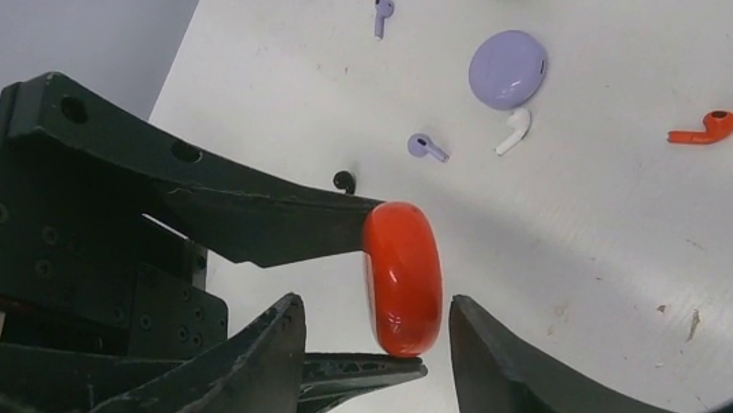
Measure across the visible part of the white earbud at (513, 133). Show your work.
Actual span ≈ 2.8 cm
Edge pixels: (507, 151), (524, 108)
Apparent span = √((524 − 507)² + (151 − 108)²) = 46 px
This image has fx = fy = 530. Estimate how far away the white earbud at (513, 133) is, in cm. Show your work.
Depth = focal length × actual span / apparent span = 530 × 2.8 / 46 = 32.3 cm
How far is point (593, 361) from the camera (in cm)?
28.9
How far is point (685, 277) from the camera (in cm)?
26.8
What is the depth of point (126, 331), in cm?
15.9
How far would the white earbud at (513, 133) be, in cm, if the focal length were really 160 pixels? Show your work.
Depth = focal length × actual span / apparent span = 160 × 2.8 / 46 = 9.7 cm
